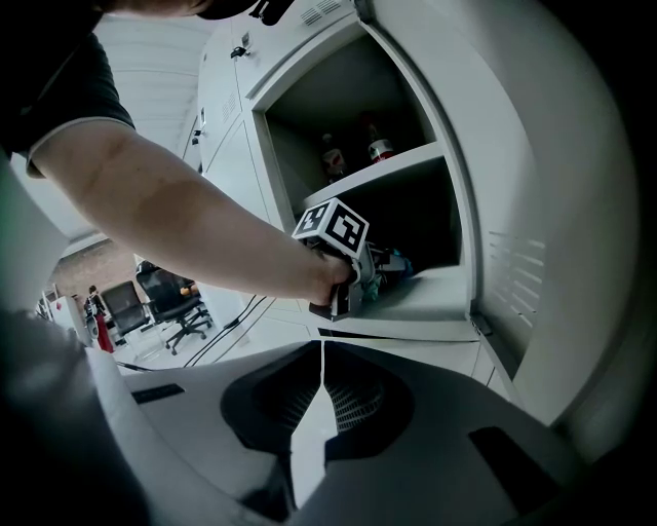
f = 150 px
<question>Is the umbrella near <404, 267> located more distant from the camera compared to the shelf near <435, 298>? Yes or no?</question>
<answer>Yes</answer>
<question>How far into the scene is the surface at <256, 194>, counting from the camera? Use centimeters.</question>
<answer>26.5 cm</answer>
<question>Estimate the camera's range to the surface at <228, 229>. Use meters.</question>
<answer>0.122 m</answer>
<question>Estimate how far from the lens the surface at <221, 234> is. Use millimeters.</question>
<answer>118 mm</answer>
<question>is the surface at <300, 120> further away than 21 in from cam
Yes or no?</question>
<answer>No</answer>
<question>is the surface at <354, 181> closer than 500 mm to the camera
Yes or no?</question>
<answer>Yes</answer>
